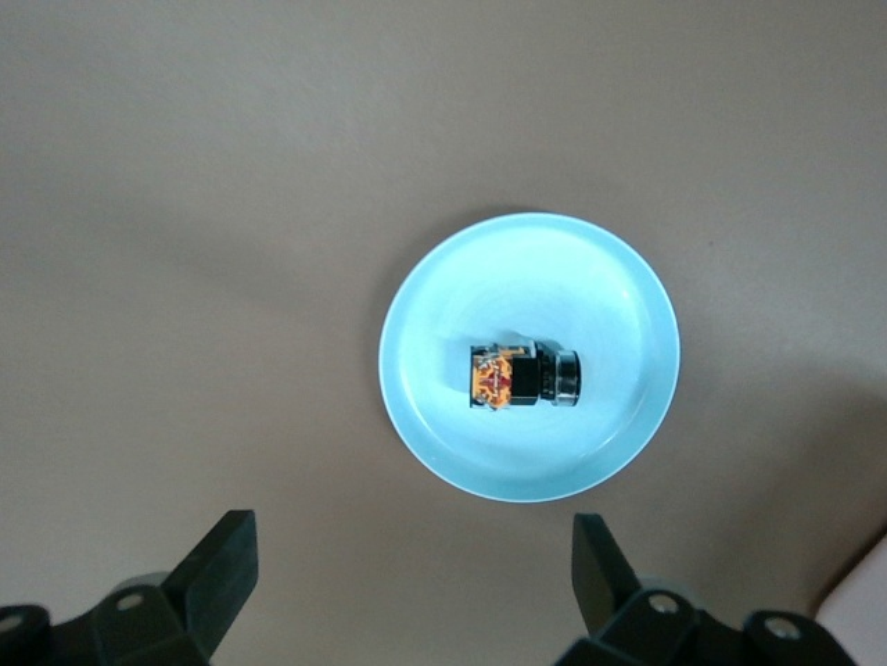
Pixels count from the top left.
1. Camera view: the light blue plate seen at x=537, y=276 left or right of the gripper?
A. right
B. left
A. right
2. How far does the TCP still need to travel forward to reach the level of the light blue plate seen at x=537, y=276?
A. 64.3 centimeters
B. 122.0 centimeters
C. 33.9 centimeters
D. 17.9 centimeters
D. 17.9 centimeters
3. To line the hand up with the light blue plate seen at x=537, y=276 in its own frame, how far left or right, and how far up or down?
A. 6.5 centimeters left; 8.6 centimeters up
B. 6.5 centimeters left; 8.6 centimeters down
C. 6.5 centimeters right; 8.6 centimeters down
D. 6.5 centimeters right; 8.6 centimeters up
D. 6.5 centimeters right; 8.6 centimeters up
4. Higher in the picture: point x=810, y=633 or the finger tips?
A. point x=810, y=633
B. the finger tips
B. the finger tips
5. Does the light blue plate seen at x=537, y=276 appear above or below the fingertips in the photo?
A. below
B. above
B. above
